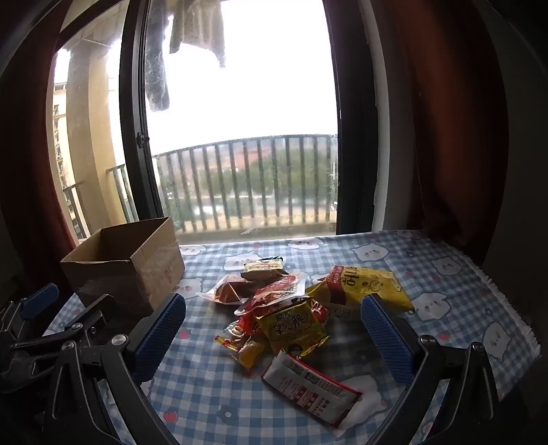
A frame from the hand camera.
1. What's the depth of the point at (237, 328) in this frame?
Around 12.6 inches.
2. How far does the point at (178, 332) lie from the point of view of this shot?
Its depth is about 12.9 inches.
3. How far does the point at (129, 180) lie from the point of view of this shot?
25.5 inches.
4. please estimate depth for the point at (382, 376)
It's 8.8 inches away.
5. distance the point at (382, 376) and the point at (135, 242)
They're about 23.3 inches apart.
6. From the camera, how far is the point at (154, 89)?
Estimated at 22.1 inches.
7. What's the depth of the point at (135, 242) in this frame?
Around 18.1 inches.
